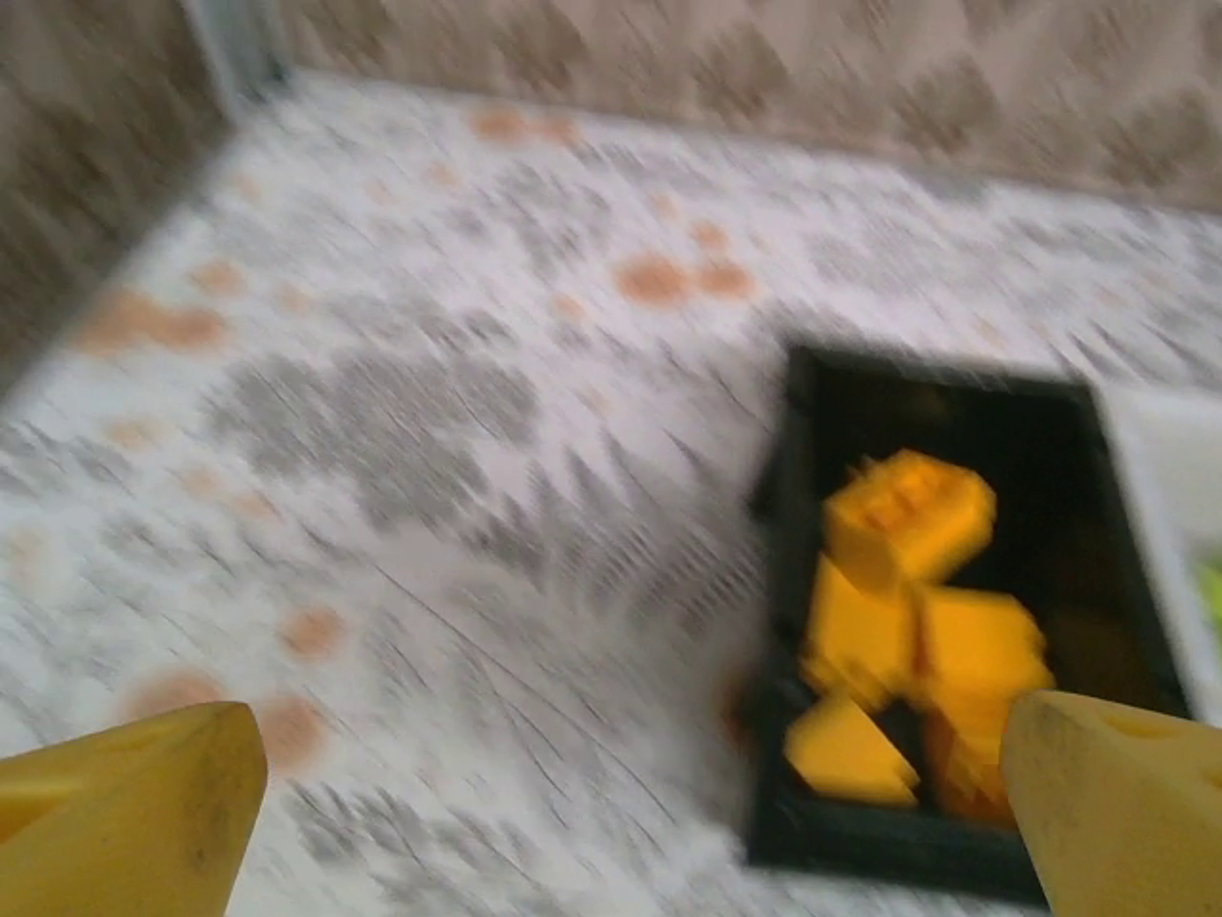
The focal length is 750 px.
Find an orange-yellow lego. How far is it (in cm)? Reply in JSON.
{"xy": [913, 516], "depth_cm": 26.1}
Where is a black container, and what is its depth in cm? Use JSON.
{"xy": [1028, 434], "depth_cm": 29.1}
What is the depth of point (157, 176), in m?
0.498
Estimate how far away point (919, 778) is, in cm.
26.5
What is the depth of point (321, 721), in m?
0.268
